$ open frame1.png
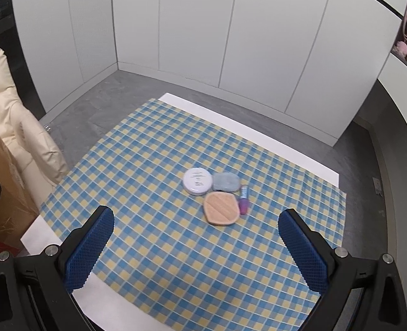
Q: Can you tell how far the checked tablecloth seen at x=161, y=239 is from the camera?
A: Its depth is about 31.2 cm.
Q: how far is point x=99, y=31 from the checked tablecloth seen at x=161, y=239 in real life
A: It comes to 144.6 cm.
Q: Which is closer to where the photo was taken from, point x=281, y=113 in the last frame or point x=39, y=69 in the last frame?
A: Point x=39, y=69 in the last frame is the nearer one.
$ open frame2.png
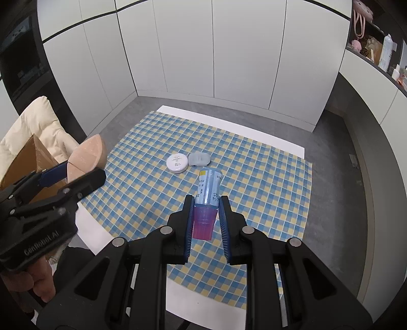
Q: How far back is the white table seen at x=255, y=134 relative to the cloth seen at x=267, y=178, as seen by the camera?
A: Looks like 9.3 cm.
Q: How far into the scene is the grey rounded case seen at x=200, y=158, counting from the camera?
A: About 40.1 cm.
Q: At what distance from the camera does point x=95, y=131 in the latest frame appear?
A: 116.2 cm.
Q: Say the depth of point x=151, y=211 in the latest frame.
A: It's roughly 33.2 cm from the lens.
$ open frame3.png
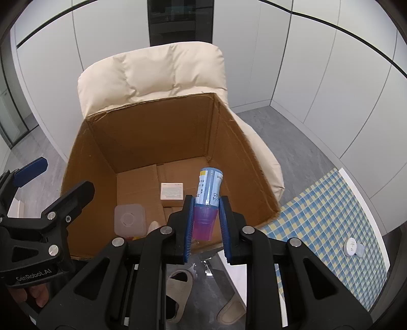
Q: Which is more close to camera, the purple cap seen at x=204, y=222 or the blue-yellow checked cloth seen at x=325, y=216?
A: The purple cap is nearer the lens.
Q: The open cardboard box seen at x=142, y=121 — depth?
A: Roughly 31.7 cm.
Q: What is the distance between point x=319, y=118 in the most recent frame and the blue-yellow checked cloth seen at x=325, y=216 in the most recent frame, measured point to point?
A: roughly 105.7 cm
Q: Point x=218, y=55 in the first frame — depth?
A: Maybe 106.0 cm.
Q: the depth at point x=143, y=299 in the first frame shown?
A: The depth is 24.8 cm.
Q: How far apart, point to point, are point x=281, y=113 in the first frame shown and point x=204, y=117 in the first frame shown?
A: ~89.2 cm
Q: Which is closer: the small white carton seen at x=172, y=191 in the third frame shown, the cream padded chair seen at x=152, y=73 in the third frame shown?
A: Should be the small white carton.
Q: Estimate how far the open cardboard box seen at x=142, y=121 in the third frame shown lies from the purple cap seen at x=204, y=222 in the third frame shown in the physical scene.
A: That's roughly 27.9 cm.
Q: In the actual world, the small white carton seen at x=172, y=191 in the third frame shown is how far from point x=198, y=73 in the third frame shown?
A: Roughly 37.3 cm.
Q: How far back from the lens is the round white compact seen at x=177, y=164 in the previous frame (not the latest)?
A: About 38.9 cm from the camera.
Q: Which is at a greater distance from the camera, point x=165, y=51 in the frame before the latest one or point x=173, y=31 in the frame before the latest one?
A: Looks like point x=165, y=51 in the frame before the latest one.
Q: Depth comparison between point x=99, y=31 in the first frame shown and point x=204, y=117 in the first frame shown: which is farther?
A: Looks like point x=99, y=31 in the first frame shown.
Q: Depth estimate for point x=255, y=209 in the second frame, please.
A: Approximately 32.4 cm.
